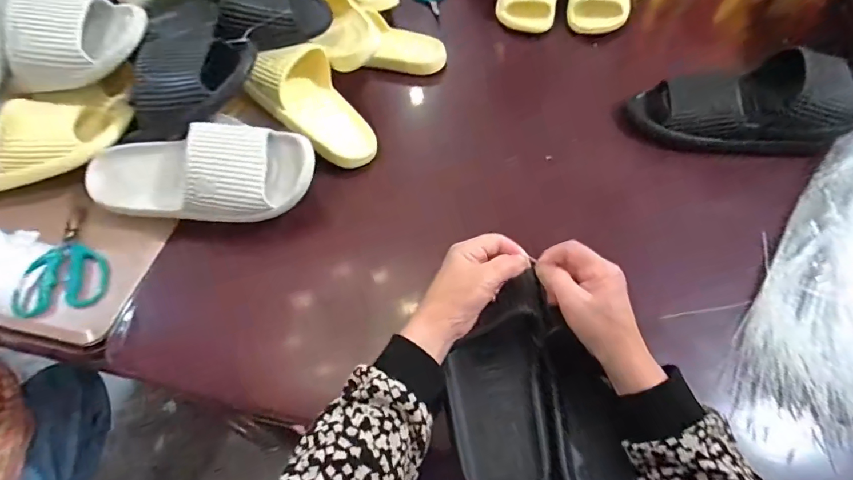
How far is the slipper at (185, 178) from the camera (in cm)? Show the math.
Edge pixels: (89, 163), (312, 176)
Actual span across the line of sight ≈ 26.9 cm
Span in pixels = √((312 − 89)² + (176 − 163)²) = 223 px
Focal length ≈ 440 px
Distance = focal length × actual span ÷ span in pixels = 440 × 26.9 ÷ 223 = 53.1 cm
